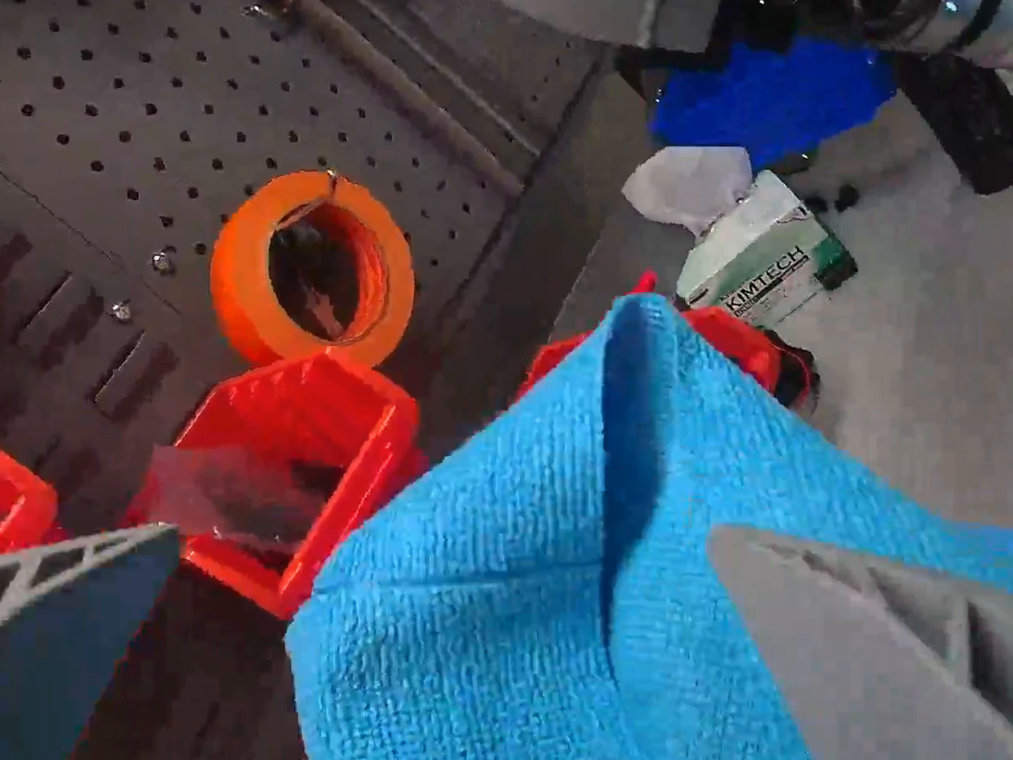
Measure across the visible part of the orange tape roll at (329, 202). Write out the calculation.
Physical size ≈ 11.9 cm
Edges: (210, 267), (412, 270)
Apparent size = √((412 - 210)² + (270 - 267)²) = 202 px
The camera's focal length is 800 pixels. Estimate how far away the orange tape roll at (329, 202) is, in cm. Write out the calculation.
Depth = focal length · physical size / apparent size = 800 · 11.9 / 202 = 47.1 cm
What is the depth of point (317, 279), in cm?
48.2
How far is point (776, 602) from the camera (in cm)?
9.3
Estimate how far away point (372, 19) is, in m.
0.556
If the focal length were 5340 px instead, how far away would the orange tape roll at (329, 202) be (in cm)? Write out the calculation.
Depth = focal length · physical size / apparent size = 5340 · 11.9 / 202 = 314.6 cm
